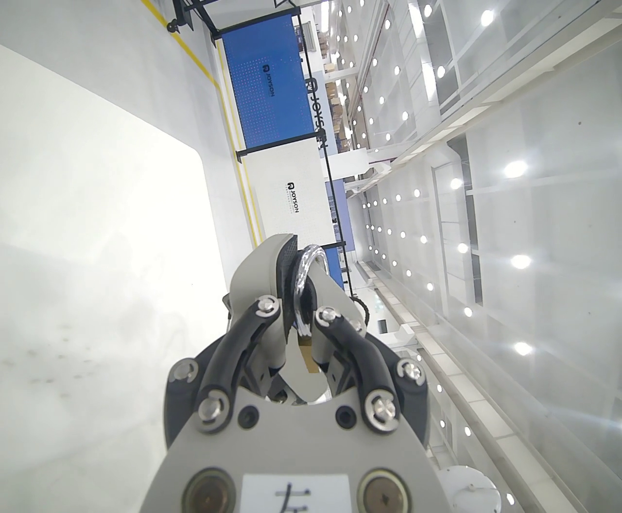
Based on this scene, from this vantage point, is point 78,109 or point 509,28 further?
point 509,28

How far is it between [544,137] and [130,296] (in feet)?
21.69

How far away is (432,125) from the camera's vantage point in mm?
6230

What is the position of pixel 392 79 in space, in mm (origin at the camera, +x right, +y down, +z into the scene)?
(2875, -5645, 7129)

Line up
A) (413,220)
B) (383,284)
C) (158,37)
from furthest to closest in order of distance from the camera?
1. (383,284)
2. (413,220)
3. (158,37)

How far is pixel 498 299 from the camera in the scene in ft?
19.17

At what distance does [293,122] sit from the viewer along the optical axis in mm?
2781

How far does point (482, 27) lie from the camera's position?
4264 mm

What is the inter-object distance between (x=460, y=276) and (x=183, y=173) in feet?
27.02

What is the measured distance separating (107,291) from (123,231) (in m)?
0.09

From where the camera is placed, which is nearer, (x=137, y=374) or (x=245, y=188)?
(x=137, y=374)

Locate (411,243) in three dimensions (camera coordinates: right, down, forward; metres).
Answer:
(4.170, -0.521, 8.806)

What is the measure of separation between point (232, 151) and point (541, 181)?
5852 mm

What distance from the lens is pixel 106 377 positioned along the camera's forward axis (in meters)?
0.27

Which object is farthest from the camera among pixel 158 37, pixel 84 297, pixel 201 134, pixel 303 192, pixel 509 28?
pixel 509 28

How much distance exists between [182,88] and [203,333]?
2.17 meters

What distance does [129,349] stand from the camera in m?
0.31

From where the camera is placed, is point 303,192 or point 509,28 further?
point 509,28

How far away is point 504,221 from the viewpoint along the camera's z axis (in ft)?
17.37

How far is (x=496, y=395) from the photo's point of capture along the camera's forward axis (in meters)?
6.32

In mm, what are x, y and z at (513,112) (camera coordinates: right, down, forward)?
(4455, -3031, 4518)

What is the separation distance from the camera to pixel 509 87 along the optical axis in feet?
13.69

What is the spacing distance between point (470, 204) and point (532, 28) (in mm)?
3821
